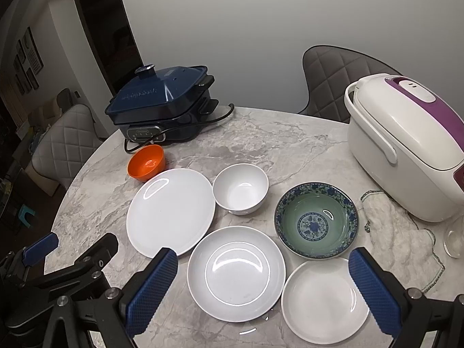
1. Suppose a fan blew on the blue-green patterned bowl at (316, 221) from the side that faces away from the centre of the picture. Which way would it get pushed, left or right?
left
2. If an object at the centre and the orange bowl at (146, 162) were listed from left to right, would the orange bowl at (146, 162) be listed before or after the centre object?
before
